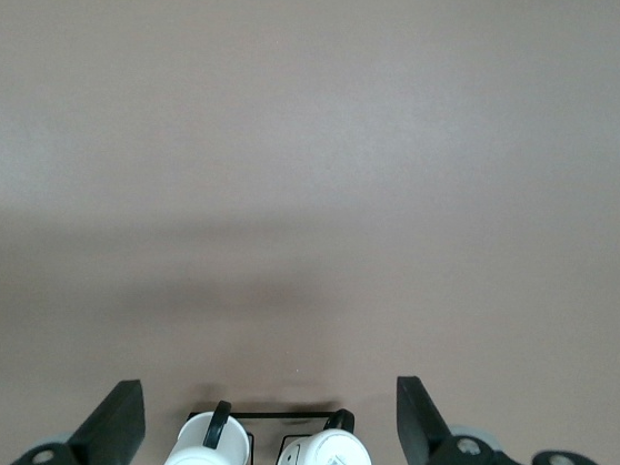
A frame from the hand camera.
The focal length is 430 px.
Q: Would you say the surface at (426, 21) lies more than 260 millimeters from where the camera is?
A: yes
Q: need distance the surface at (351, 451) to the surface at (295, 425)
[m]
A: 0.148 meters
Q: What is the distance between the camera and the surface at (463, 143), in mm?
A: 575 millimeters
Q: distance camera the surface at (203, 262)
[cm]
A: 59.1 centimeters
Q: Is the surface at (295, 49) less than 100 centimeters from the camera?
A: yes
